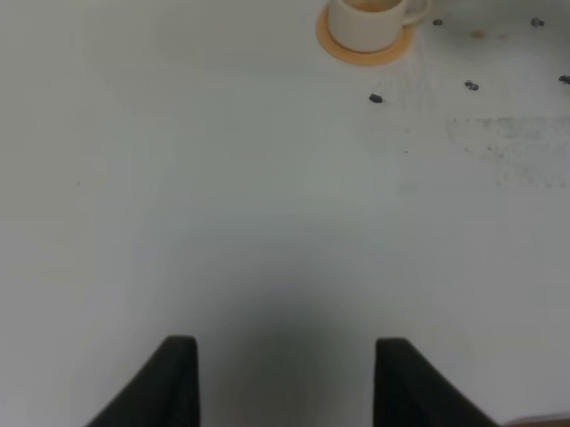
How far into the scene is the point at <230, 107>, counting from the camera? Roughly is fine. 44 centimetres.
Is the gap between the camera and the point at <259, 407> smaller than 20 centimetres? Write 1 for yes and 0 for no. 0
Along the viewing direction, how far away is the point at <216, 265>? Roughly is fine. 37 centimetres.
